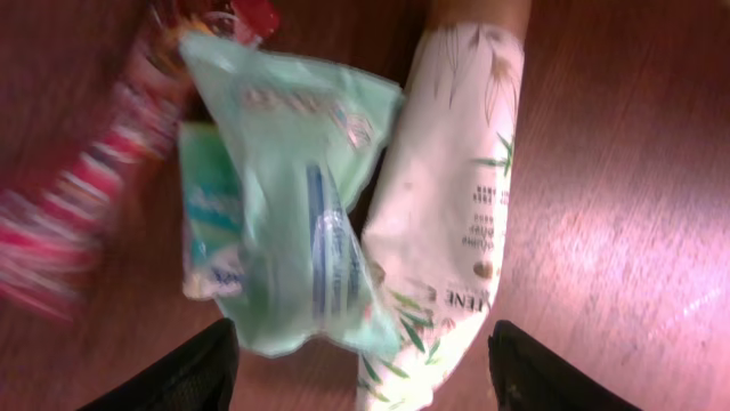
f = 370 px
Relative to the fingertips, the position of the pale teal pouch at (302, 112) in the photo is higher.
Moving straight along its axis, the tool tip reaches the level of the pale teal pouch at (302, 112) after 78 millimeters.
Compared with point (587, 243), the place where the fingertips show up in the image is lower.
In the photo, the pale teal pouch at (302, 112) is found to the left of the gripper.
